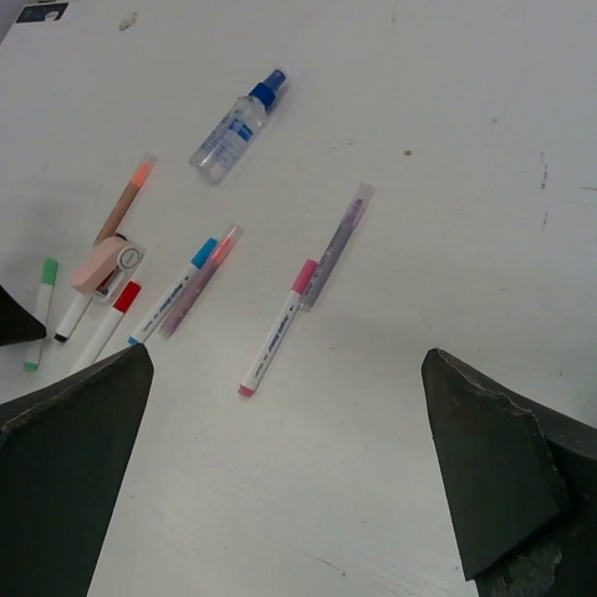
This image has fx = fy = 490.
Question: What width must the gripper clear to close on the small blue-capped bottle?
Answer: About 0.033 m.

Question: Let me know the length of the small blue-capped bottle.
Answer: About 0.131 m.

